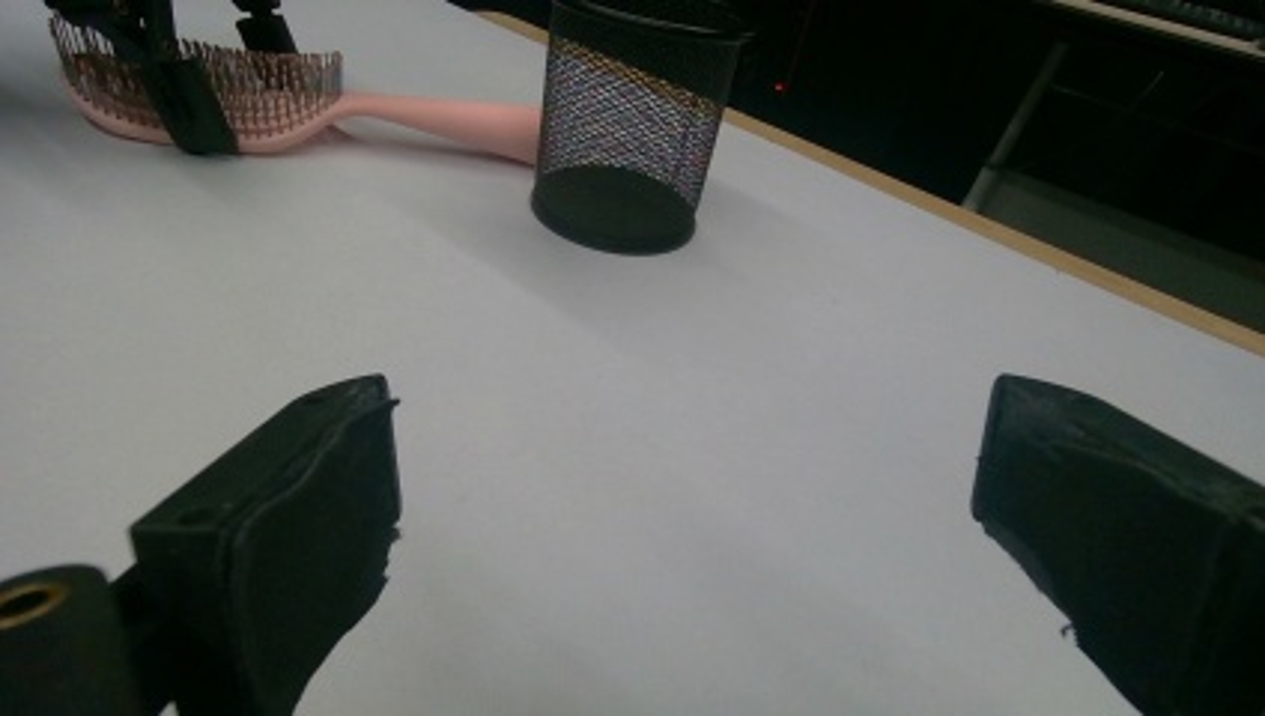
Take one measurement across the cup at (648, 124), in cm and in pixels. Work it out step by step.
True span ≈ 7.9 cm
Edges: (540, 113), (718, 132)
Span in pixels = sqrt((718 - 540)^2 + (132 - 113)^2) = 179 px
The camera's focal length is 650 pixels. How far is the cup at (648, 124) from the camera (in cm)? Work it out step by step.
Depth = focal length * true span / span in pixels = 650 * 7.9 / 179 = 28.7 cm
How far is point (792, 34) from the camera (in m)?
1.865
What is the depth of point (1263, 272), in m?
1.264
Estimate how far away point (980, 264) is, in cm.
36.3
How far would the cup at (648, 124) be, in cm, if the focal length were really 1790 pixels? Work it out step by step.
Depth = focal length * true span / span in pixels = 1790 * 7.9 / 179 = 79.0 cm
